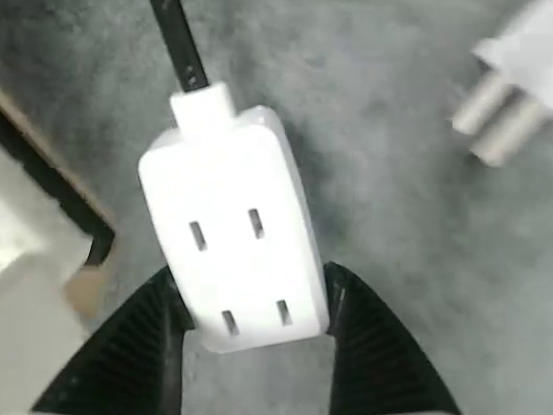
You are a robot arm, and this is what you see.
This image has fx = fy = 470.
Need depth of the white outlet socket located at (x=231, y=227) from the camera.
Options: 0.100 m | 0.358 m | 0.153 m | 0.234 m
0.100 m
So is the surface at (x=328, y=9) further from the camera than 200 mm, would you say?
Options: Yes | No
No
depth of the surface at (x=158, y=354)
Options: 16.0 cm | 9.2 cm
9.2 cm
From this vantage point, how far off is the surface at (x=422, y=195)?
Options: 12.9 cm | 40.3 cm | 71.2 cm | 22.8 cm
12.9 cm
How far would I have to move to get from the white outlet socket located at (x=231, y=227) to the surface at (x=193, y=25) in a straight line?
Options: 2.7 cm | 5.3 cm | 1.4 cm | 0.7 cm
5.3 cm
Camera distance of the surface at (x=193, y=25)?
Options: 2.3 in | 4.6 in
4.6 in
